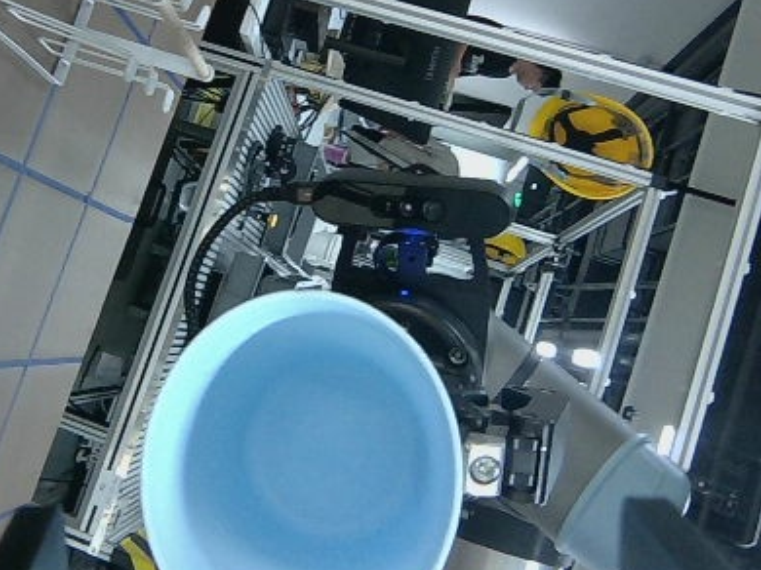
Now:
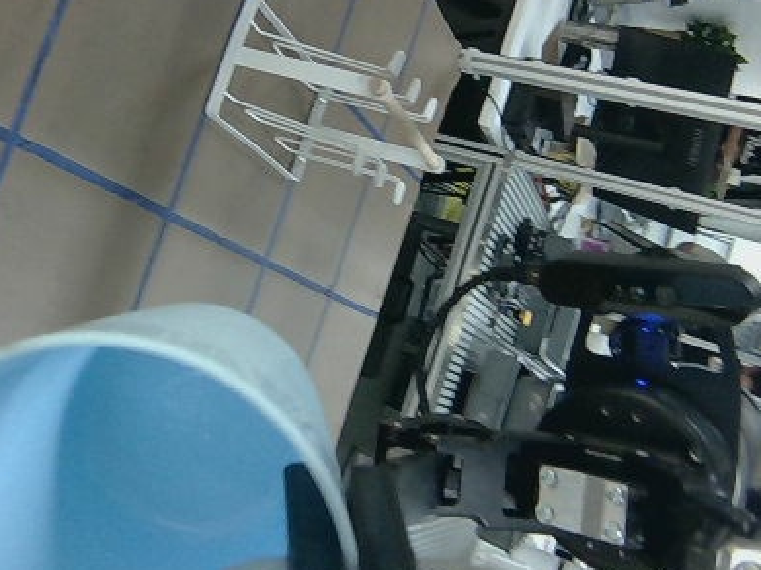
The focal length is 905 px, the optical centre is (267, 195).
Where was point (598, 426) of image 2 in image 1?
moved
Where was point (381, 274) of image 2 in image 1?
[140, 180]
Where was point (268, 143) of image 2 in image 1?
[30, 44]
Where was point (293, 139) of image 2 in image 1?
[58, 41]
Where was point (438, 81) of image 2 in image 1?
out of view
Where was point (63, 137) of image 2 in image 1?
out of view
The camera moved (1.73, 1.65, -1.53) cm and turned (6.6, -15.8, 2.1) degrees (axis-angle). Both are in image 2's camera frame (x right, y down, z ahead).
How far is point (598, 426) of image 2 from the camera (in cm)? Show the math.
Same point in image 1: it moved, so can't triangulate
Estimated depth ≈ 37.2 cm
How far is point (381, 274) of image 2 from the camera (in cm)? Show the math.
Same point in image 1: (140, 180)
Lens distortion: small
Without the rotation = (140, 180) rotated by (-6.6, 15.8, -2.1) degrees = (393, 285)
Disparity in x = 393 − 381 = 12 px
Pixels from centre = 393 − 267 = 126 px
Depth = (focal length × move right − pixels from centre × move ahead) / disparity = (905 × 1.73 − 126 × (-1.53)) / 12 = (1565.65 − (-192.78)) / 12 = 1758.43 / 12 = 146.5 cm
